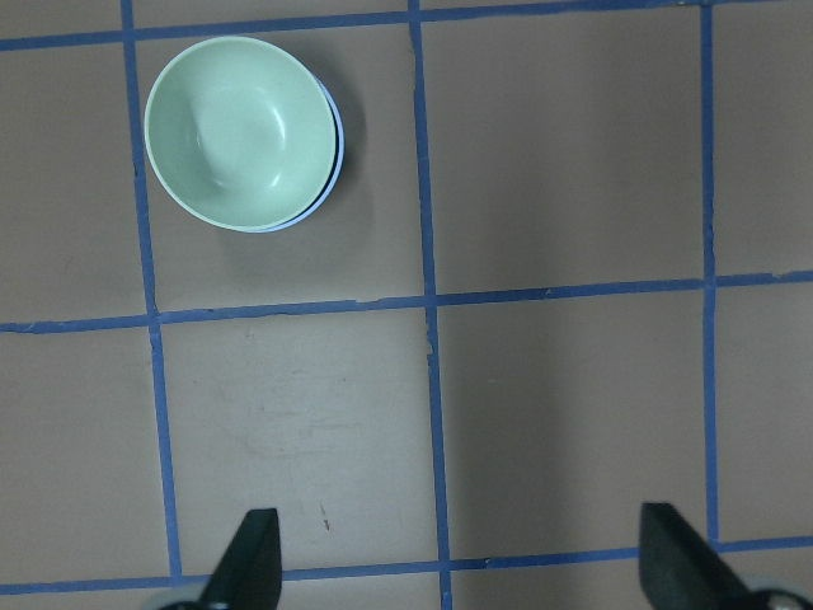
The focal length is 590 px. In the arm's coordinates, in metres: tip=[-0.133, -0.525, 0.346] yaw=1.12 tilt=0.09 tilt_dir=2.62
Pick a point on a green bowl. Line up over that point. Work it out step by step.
Green bowl: pixel (238, 117)
Where the gripper would land: (425, 361)
Offset right in the image ≈ -0.150 m
Offset up in the image ≈ 0.207 m
Image right, in the arm's axes = (cos(yaw), sin(yaw)) = (cos(1.12), sin(1.12)) = (0.436, 0.900)
Image up, in the arm's axes = (-sin(yaw), cos(yaw)) = (-0.900, 0.436)
Move = offset right × image right + offset up × image up = -0.150 × (0.436, 0.900) + 0.207 × (-0.900, 0.436) = (-0.252, -0.045) m
New position = tip + move = (-0.133, -0.525) + (-0.252, -0.045) = (-0.385, -0.570) m
Distance to move = √((-0.252)² + (-0.045)²) = 0.256 m
Lined up already (within 0.02 m)? 0.256 ≥ 0.02, so no
